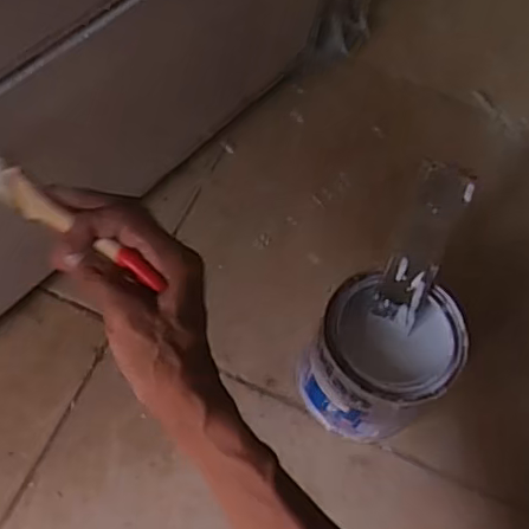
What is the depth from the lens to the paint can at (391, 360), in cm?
54.1
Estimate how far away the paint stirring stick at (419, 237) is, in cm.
48.9
